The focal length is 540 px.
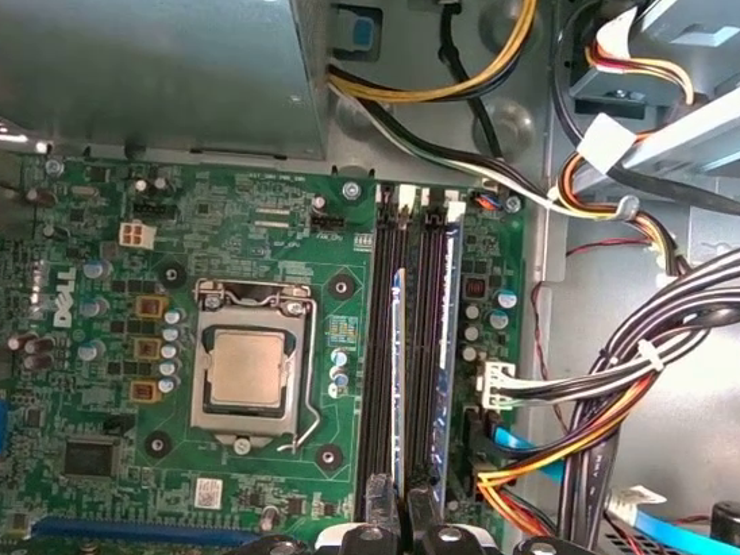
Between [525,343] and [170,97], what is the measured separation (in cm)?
18.2

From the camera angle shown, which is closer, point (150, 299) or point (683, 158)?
point (683, 158)

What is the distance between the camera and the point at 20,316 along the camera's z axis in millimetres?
234

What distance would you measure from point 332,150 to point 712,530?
24.0 cm

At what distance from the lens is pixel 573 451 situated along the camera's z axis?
18.9 centimetres

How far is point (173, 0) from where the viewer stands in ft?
0.39

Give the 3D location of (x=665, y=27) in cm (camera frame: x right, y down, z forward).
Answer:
(10.2, -8.7, 18.6)

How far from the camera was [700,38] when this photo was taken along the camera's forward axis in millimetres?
191

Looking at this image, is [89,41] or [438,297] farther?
[438,297]

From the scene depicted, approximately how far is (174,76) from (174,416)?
0.14 metres

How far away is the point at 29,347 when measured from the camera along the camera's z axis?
22.2 cm

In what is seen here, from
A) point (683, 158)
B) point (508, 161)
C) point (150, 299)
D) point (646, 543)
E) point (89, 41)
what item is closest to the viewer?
point (89, 41)

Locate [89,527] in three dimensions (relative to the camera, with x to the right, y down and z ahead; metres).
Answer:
(-0.119, 0.106, 0.223)

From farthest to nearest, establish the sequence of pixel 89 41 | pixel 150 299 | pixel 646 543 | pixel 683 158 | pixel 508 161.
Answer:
pixel 508 161 → pixel 150 299 → pixel 646 543 → pixel 683 158 → pixel 89 41

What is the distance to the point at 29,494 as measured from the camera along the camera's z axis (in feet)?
0.76

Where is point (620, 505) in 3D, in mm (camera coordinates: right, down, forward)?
(96, 88, 203)

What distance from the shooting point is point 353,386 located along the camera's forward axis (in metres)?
0.24

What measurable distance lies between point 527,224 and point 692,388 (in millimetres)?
116

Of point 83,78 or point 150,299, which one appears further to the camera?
point 150,299

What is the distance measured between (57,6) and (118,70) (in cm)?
3.8

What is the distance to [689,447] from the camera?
0.26m

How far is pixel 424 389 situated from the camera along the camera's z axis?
232 millimetres

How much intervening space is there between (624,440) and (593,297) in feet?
0.24
